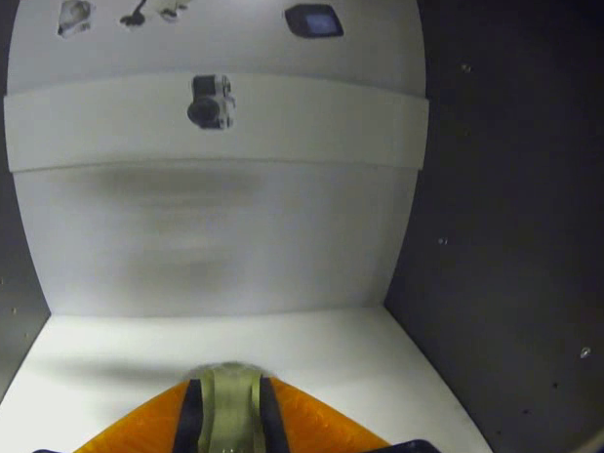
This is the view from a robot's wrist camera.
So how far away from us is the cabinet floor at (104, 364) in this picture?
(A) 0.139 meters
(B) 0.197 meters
(B) 0.197 meters
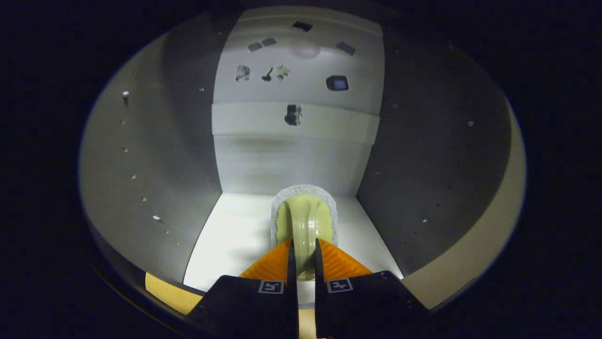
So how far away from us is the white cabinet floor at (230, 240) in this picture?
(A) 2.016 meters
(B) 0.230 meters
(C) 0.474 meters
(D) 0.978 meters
(B) 0.230 meters
